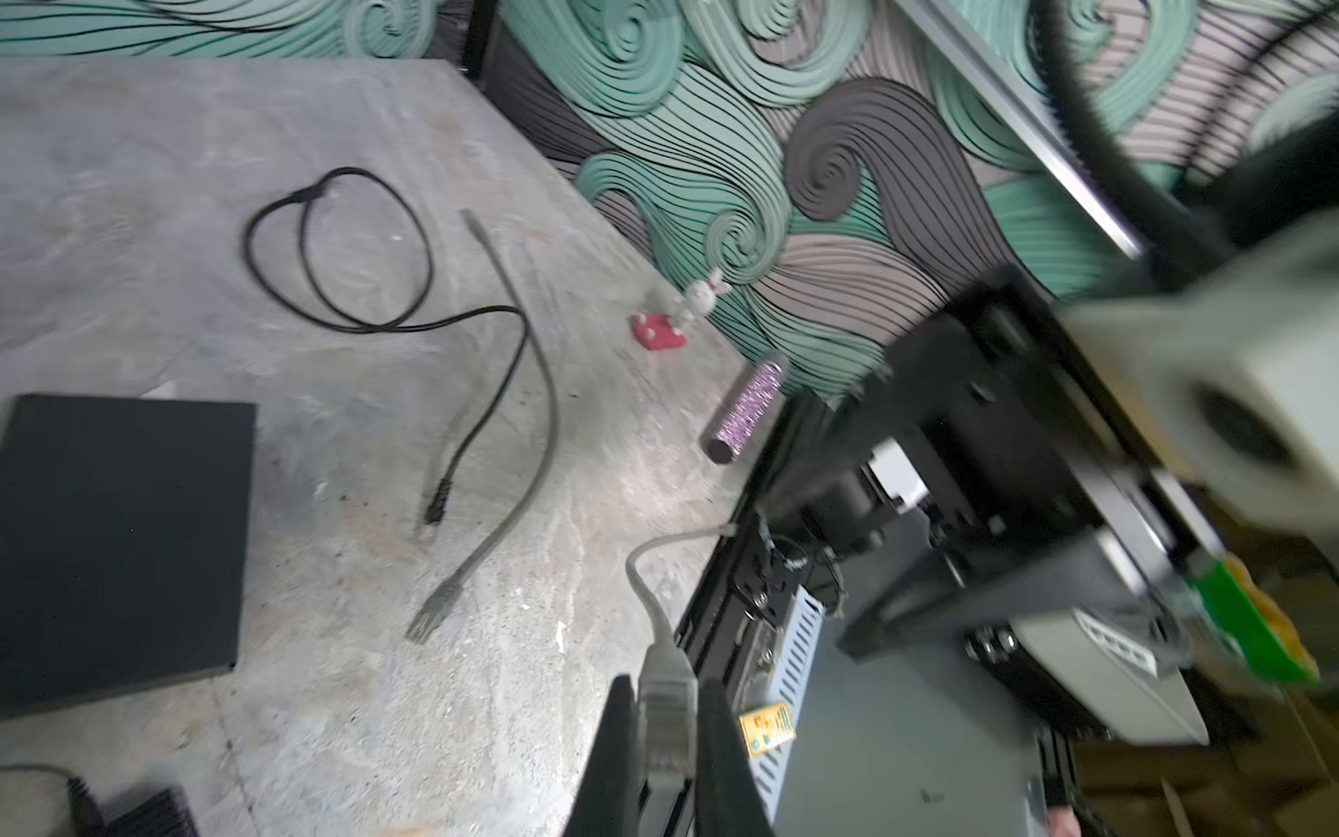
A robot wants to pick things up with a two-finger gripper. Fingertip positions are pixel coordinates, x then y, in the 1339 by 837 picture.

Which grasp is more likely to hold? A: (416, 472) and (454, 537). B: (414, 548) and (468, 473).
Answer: B

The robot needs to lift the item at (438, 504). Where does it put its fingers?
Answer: [[415, 498], [457, 510]]

